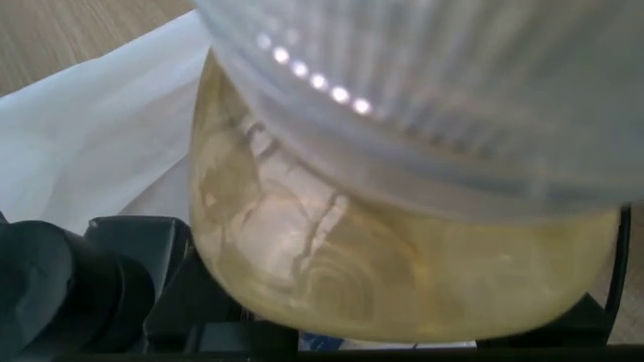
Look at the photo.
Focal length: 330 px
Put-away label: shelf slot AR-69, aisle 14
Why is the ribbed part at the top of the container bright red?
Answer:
It isn't red; the ribbed part is a cloudy, whitish translucent colour.
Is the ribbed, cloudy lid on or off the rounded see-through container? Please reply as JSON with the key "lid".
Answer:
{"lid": "on"}
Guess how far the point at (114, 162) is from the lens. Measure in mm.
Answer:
205 mm from the camera.
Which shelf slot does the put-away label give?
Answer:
The label gives shelf slot AR-69.
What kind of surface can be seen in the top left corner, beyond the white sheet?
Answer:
It's a brown surface that looks like wood.
